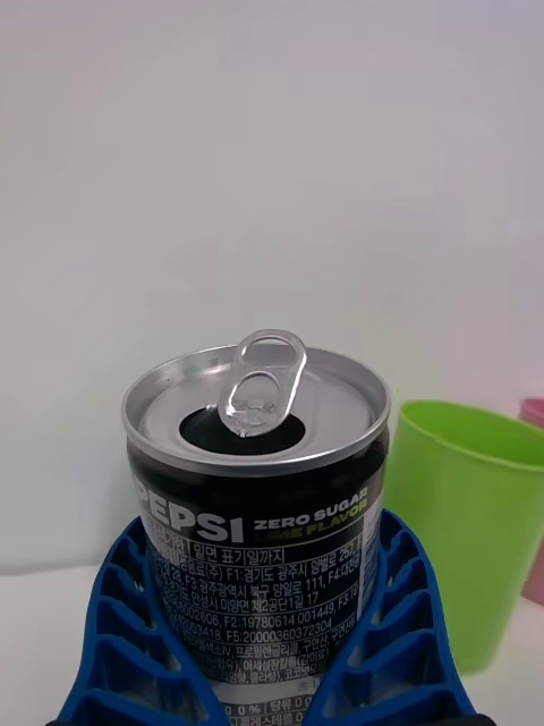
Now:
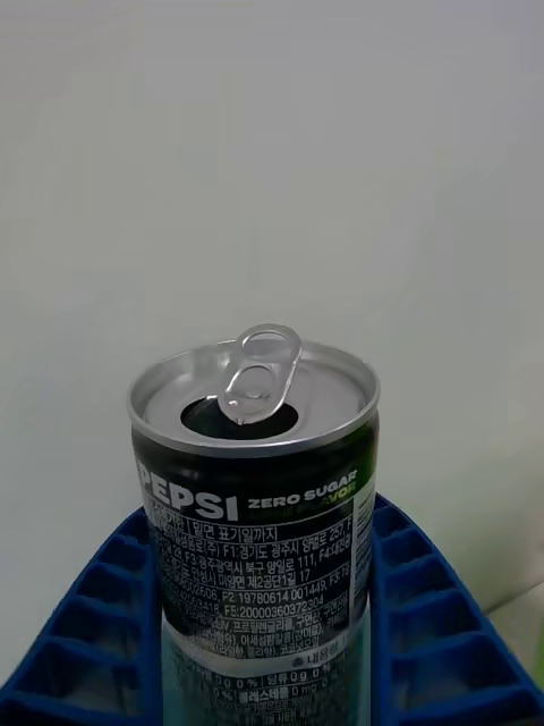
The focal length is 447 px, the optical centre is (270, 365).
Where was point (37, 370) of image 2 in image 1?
[179, 253]
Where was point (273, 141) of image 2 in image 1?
[300, 185]
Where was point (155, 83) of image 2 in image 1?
[259, 151]
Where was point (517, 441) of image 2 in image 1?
[401, 386]
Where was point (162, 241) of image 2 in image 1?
[245, 213]
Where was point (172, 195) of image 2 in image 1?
[254, 195]
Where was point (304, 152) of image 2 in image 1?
[312, 193]
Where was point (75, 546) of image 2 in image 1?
[163, 348]
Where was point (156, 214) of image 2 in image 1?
[245, 201]
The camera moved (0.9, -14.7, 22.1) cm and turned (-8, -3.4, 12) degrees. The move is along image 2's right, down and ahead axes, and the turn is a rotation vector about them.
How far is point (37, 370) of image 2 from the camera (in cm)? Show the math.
In image 1: (179, 253)
Lens distortion: small
Without the rotation = (179, 253) rotated by (8, 3.4, -12) degrees = (174, 206)
Shift in y = 206 - 370 = -164 px
Pixels from centre = 206 - 365 = -159 px
Depth = (focal length · move down - pixels from centre · move ahead) / shift = (447 · (-14.7) - (-159) · 22.1) / (-164) = (-6570.9 - (-3513.9)) / (-164) = -3057 / (-164) = 18.6 cm
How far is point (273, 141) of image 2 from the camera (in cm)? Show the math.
In image 1: (300, 185)
Lens distortion: small
Without the rotation = (300, 185) rotated by (8, 3.4, -12) degrees = (282, 102)
Shift in y = 102 - 141 = -39 px
Pixels from centre = 102 - 365 = -263 px
Depth = (focal length · move down - pixels from centre · move ahead) / shift = (447 · (-14.7) - (-263) · 22.1) / (-39) = (-6570.9 - (-5812.3)) / (-39) = -758.6 / (-39) = 19.5 cm
